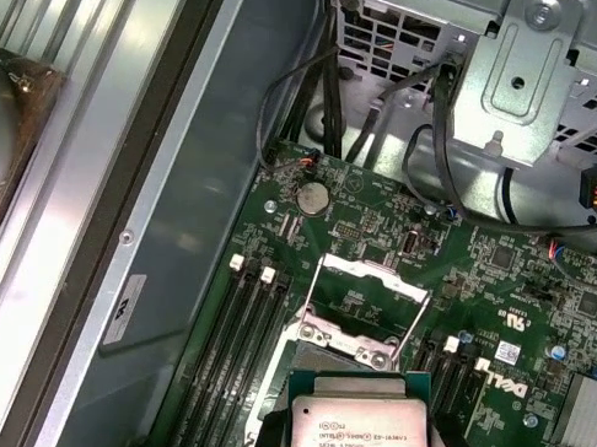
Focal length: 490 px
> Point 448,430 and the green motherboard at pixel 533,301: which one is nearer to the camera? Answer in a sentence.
Of point 448,430 and the green motherboard at pixel 533,301, the lower depth value goes to point 448,430.
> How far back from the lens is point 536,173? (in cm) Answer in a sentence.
Point 536,173 lies at roughly 31.4 cm from the camera.
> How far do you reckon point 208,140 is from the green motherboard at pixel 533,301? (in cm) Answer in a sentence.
As the crow flies, point 208,140 to the green motherboard at pixel 533,301 is 21.6 cm.
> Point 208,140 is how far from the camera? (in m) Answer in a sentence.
In camera coordinates, point 208,140 has a depth of 0.211 m.
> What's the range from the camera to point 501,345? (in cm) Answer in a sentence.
Point 501,345 lies at roughly 29.0 cm from the camera.
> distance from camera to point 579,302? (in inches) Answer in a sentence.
The z-distance from the camera to point 579,302 is 11.4 in.
